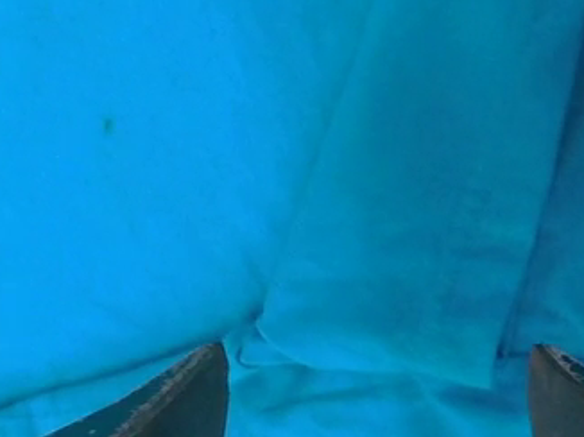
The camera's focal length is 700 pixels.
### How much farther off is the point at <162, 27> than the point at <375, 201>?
37 mm

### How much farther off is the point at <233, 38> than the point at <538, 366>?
82 mm

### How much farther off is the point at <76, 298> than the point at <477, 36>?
146 mm

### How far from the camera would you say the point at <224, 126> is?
224 mm

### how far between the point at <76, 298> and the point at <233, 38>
147 mm

